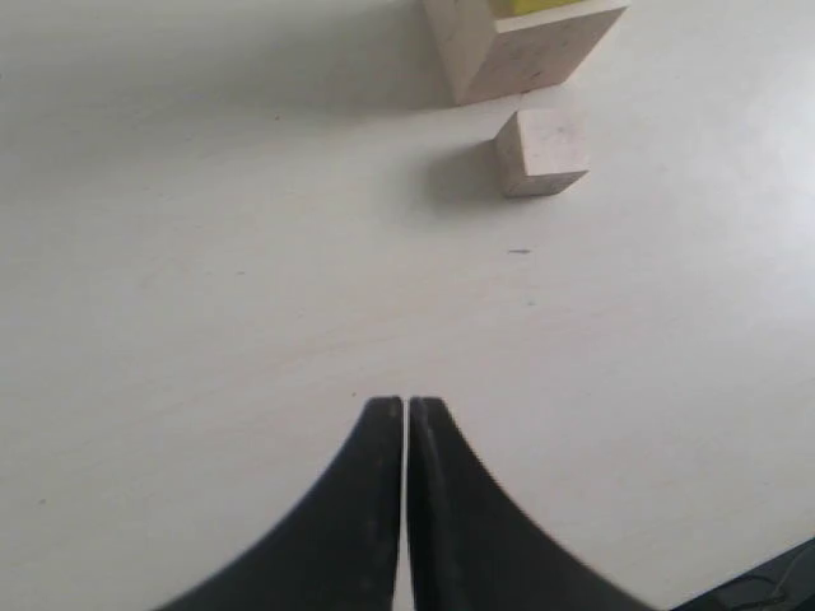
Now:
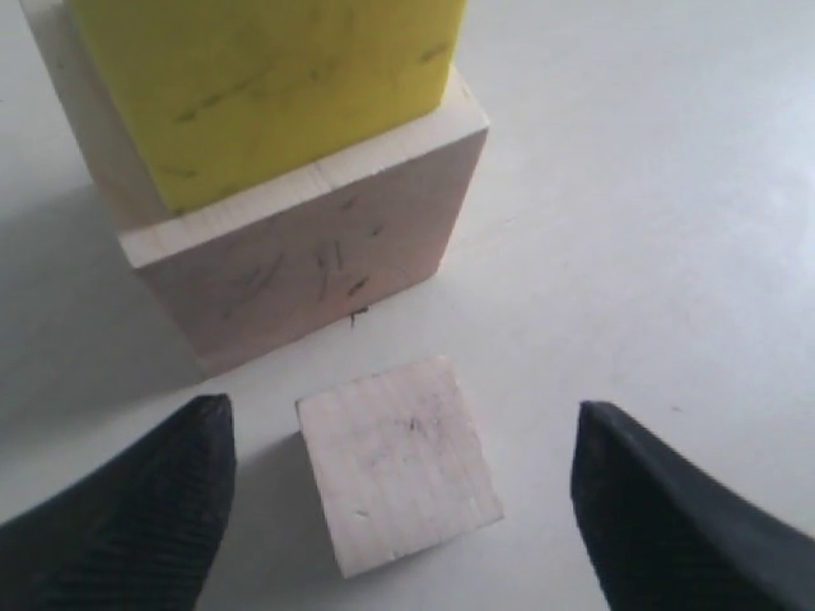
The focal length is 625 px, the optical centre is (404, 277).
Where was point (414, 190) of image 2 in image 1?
[588, 29]
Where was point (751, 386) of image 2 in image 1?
[700, 169]
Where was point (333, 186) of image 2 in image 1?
[567, 16]
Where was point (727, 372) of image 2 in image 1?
[691, 161]
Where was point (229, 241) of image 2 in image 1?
[525, 31]
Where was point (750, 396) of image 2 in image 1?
[698, 173]
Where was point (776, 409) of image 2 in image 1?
[708, 182]
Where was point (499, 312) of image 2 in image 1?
[591, 109]
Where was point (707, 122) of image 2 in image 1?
[720, 37]
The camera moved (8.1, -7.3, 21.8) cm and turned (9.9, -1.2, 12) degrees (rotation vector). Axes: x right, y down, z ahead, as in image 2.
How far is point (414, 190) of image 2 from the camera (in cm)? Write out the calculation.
Same point in image 1: (588, 29)
Lens distortion: small
Corrected for the turn = (588, 29) rotated by (-9.9, 1.2, -12) degrees = (550, 114)
Shift in x = 550 - 414 = 136 px
Pixels from centre = 550 - 404 = 146 px
Depth = (focal length * move right - pixels from centre * move ahead) / shift = (625 * 8.1 - 146 * 21.8) / 136 = (5062.5 - 3182.8) / 136 = 1879.7 / 136 = 13.8 cm
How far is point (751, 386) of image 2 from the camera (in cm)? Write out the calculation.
Same point in image 1: (700, 169)
Lens distortion: small
Corrected for the turn = (700, 169) rotated by (-9.9, 1.2, -12) degrees = (692, 217)
Shift in y = 217 - 386 = -169 px
Pixels from centre = 217 - 277 = -60 px
Depth = (focal length * move down - pixels from centre * move ahead) / shift = (625 * (-7.3) - (-60) * 21.8) / (-169) = (-4562.5 - (-1308)) / (-169) = -3254.5 / (-169) = 19.3 cm
